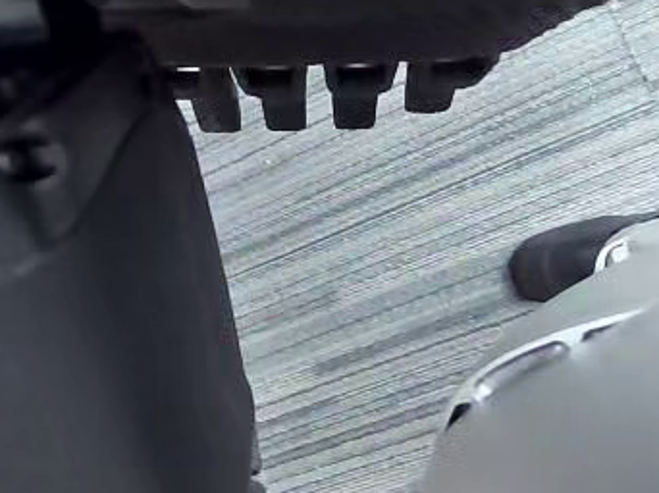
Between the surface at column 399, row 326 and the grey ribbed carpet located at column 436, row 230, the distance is 9.9 cm.
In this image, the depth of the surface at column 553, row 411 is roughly 15.1 cm.
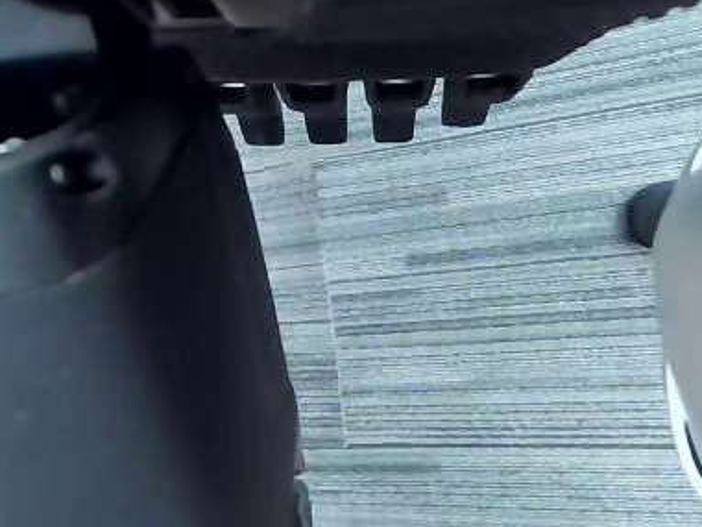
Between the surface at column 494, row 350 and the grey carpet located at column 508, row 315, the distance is 3.8 cm.
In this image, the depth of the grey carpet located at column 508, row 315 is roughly 56.2 cm.
